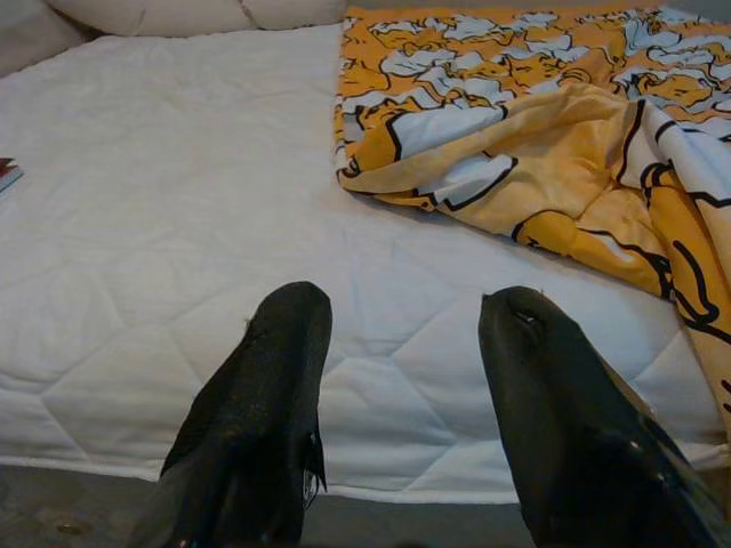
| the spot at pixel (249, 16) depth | 1.21m |
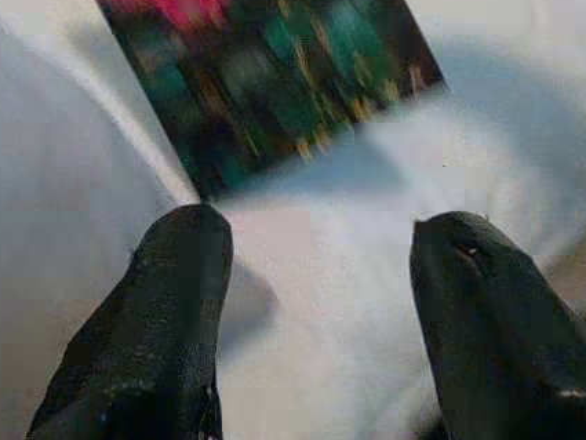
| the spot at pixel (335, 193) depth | 0.32m |
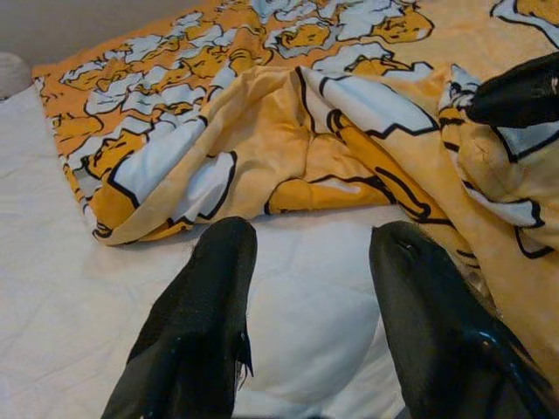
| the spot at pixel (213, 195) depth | 0.37m |
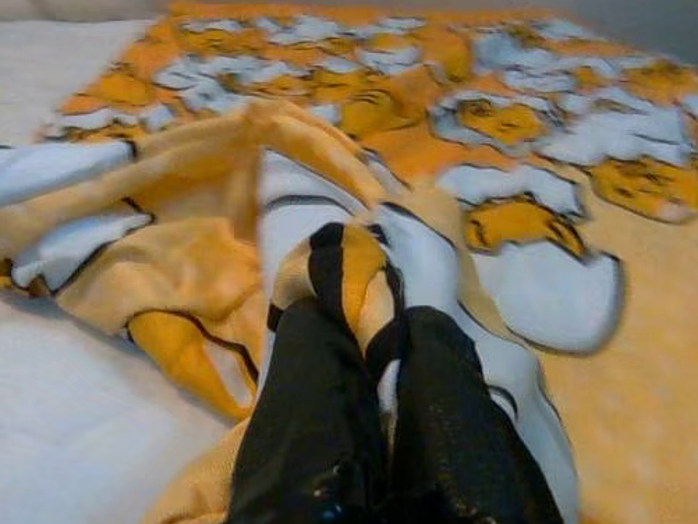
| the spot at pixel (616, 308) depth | 0.38m |
